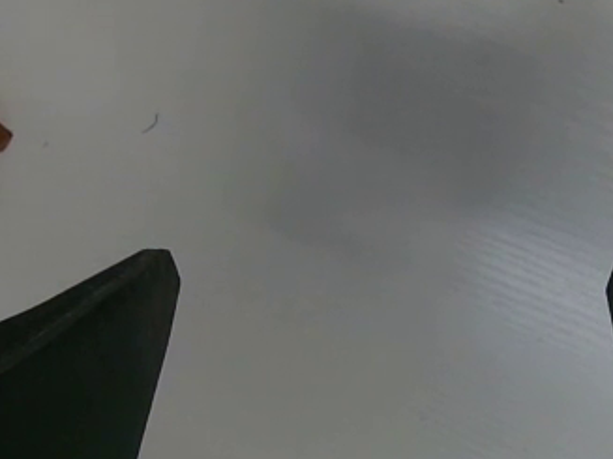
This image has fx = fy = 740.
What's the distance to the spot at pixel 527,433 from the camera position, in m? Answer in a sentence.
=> The distance from the camera to the spot at pixel 527,433 is 0.298 m.
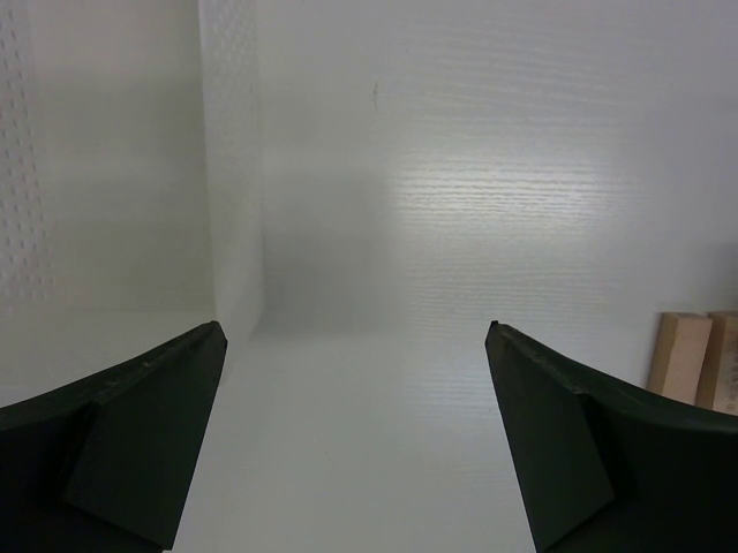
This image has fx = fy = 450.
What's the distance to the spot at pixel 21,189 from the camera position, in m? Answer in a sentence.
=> The distance from the camera to the spot at pixel 21,189 is 0.249 m.
